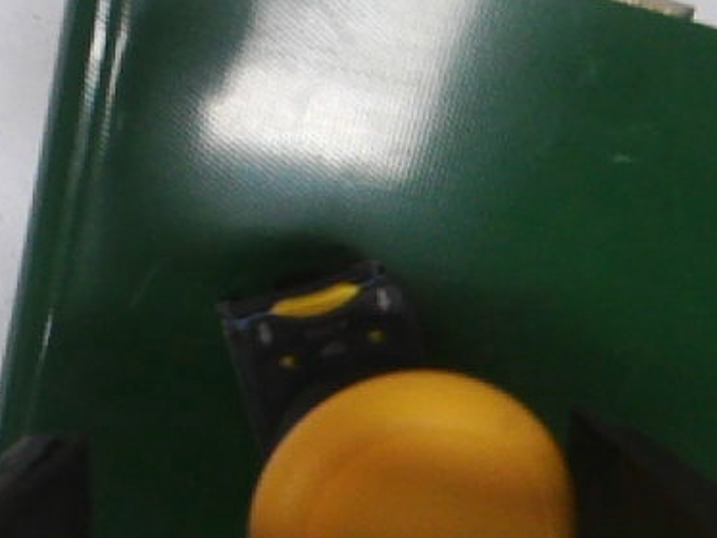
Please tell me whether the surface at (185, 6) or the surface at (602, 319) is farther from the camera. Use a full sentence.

Between the surface at (185, 6) and the surface at (602, 319), the greater distance from the camera belongs to the surface at (602, 319).

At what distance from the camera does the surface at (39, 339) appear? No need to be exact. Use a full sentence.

In camera coordinates, the surface at (39, 339) has a depth of 171 millimeters.

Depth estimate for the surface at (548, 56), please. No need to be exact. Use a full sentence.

The distance from the camera to the surface at (548, 56) is 178 millimeters.

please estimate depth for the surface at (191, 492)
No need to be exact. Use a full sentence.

The estimated depth of the surface at (191, 492) from the camera is 181 millimeters.

